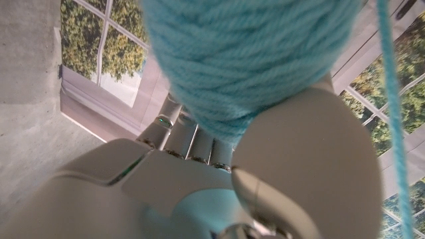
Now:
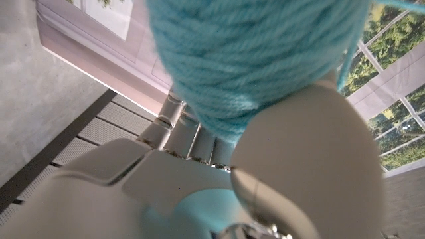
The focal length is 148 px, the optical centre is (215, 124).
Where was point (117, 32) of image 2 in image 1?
[125, 101]
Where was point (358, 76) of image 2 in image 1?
[379, 139]
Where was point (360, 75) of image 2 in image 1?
[381, 139]
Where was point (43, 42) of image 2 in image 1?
[62, 109]
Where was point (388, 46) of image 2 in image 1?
[407, 110]
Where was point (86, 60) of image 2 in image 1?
[96, 123]
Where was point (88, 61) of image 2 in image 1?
[97, 124]
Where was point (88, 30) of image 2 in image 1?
[101, 100]
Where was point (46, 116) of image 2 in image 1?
[54, 171]
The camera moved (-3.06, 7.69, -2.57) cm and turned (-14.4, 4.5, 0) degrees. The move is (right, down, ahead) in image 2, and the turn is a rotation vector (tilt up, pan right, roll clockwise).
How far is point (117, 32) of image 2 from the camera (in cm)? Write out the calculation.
Same point in image 1: (125, 101)
Lens distortion: small, but non-square pixels can throw off triangulation
Estimated depth ≈ 46.8 cm
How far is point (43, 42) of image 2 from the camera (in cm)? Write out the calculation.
Same point in image 1: (62, 109)
Lens distortion: small, but non-square pixels can throw off triangulation
Estimated depth ≈ 51.2 cm
